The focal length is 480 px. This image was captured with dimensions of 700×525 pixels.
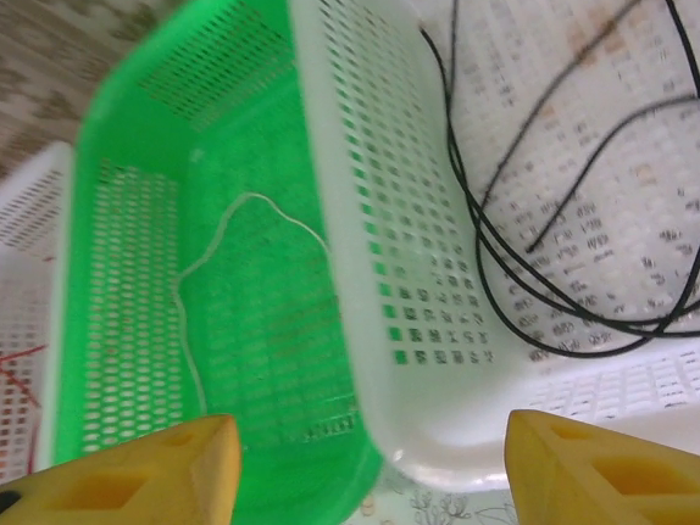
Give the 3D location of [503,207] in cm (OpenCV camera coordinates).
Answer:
(9.1, -3.3, 27.9)

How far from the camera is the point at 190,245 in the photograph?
1.455 ft

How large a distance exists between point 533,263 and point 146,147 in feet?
1.181

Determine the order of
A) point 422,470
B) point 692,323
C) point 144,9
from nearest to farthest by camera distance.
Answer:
point 422,470 → point 692,323 → point 144,9

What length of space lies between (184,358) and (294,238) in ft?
0.468

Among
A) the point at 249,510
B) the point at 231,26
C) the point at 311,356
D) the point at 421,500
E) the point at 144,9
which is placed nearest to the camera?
the point at 249,510

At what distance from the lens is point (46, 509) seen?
6.3 centimetres

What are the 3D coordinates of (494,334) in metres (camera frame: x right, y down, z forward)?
(0.079, 0.039, 0.259)

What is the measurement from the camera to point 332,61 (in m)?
0.261

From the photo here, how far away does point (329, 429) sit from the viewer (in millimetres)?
319

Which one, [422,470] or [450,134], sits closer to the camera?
[422,470]

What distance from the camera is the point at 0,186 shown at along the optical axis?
483 millimetres

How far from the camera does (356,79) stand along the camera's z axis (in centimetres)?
27.0

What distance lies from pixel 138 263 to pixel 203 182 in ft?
0.336

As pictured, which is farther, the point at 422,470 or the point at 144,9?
the point at 144,9

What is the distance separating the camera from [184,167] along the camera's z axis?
0.468m

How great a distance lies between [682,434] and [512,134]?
0.201 metres

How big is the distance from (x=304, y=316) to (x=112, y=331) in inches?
5.99

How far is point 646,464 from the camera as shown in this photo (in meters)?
0.070

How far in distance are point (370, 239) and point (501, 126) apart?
134 millimetres

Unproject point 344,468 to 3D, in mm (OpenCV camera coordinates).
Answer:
(-2, 87, 202)

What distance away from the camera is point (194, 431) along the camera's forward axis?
8.4cm

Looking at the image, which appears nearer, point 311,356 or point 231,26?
point 311,356
